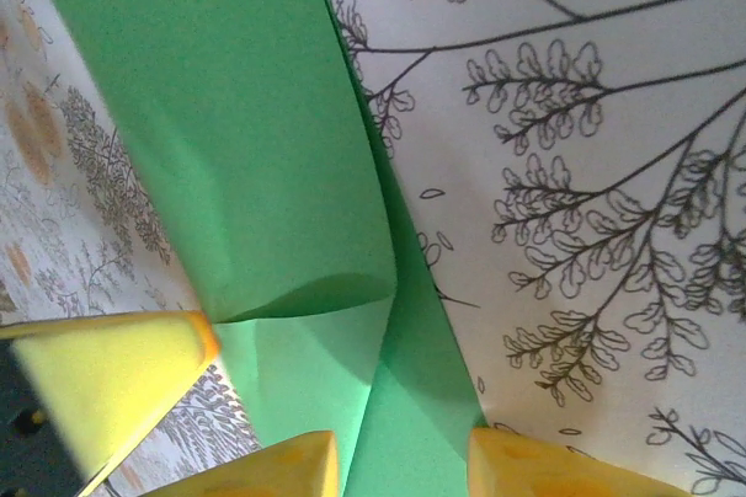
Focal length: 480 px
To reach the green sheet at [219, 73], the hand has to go left.
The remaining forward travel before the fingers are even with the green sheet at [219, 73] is 39 millimetres.
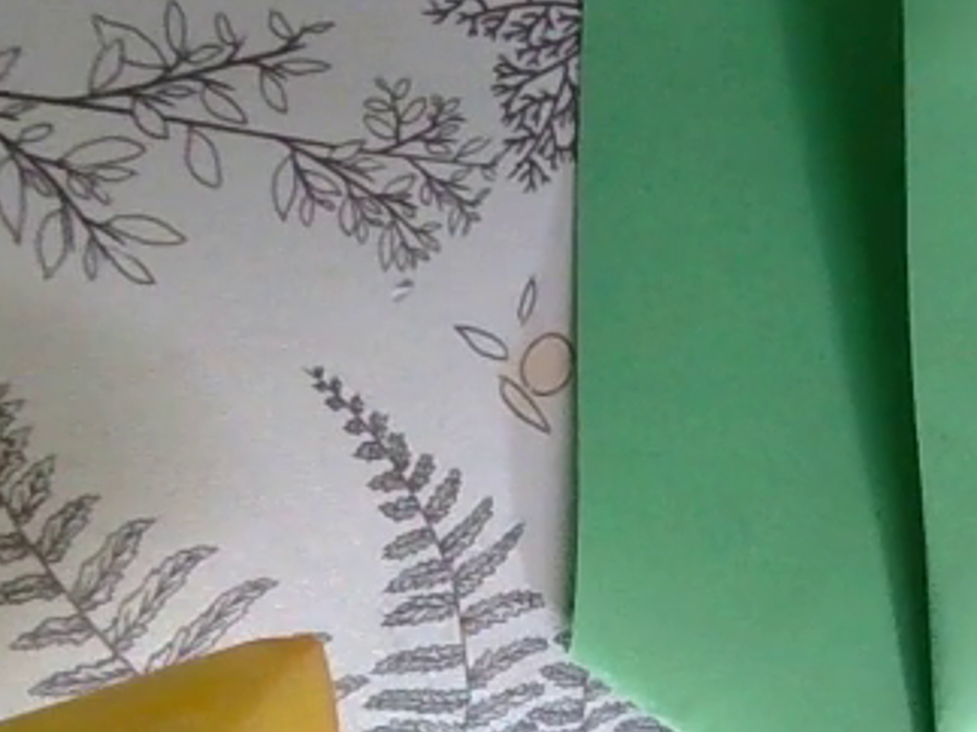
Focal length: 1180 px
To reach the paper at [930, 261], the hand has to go right.
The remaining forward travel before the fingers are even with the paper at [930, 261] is 69 millimetres.
